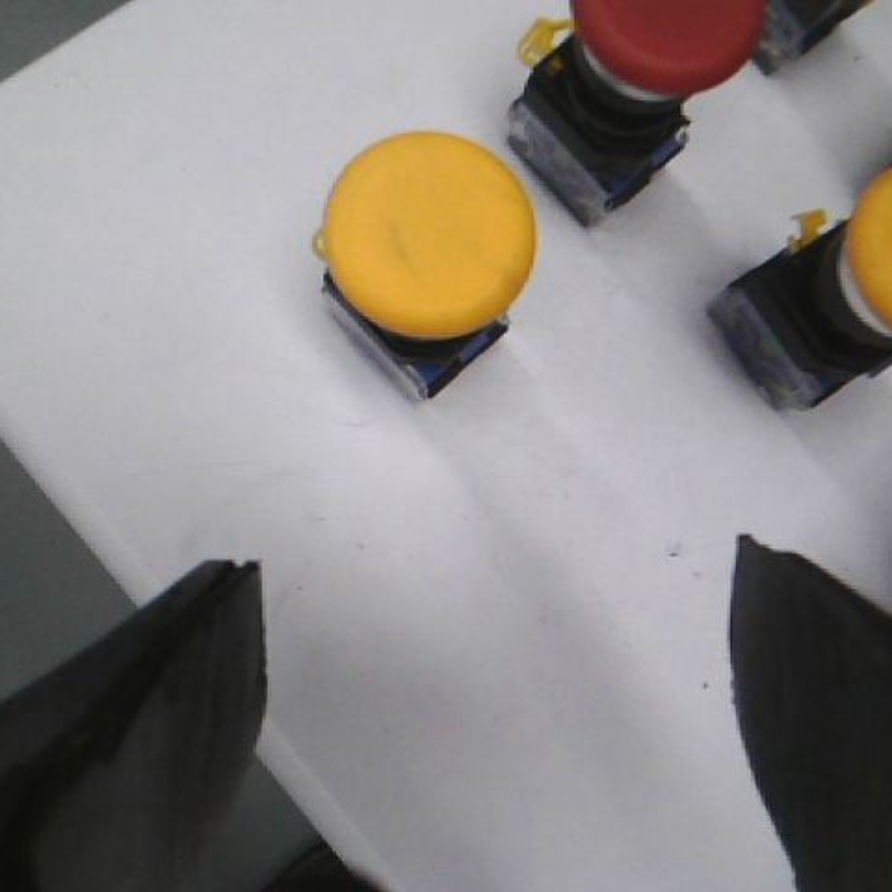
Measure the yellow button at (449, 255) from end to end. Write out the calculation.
Actual size ≈ 3.7 cm
Opposite edges: (354, 160), (504, 310)
Apparent size = √((504 - 354)² + (310 - 160)²) = 212 px
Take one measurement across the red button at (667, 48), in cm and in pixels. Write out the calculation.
Actual size ≈ 3.1 cm
Opposite edges: (590, 48), (753, 48)
Apparent size = 753 - 590 = 163 px
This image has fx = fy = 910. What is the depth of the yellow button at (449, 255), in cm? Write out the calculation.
Depth = focal length × actual size / apparent size = 910 × 3.7 / 212 = 15.9 cm
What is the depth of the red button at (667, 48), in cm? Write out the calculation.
Depth = focal length × actual size / apparent size = 910 × 3.1 / 163 = 17.3 cm
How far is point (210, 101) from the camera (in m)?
0.234
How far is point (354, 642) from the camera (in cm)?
21.9
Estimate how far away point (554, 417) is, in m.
0.234
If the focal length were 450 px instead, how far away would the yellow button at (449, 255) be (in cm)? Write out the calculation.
Depth = focal length × actual size / apparent size = 450 × 3.7 / 212 = 7.9 cm
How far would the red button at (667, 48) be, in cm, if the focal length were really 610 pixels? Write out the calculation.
Depth = focal length × actual size / apparent size = 610 × 3.1 / 163 = 11.6 cm
